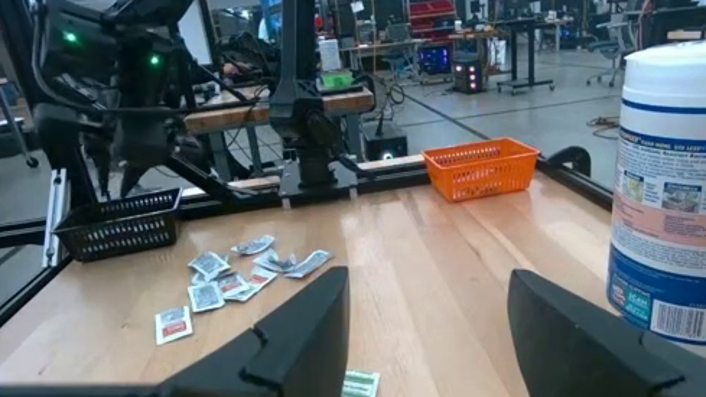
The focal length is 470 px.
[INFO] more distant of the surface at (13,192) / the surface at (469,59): The surface at (469,59).
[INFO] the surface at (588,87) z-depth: 4.44 m.
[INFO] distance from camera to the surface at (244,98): 1.84 m.
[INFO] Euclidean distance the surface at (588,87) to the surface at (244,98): 3.80 m.
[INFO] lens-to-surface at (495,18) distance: 4.59 m.
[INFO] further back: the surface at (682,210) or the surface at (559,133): The surface at (559,133).
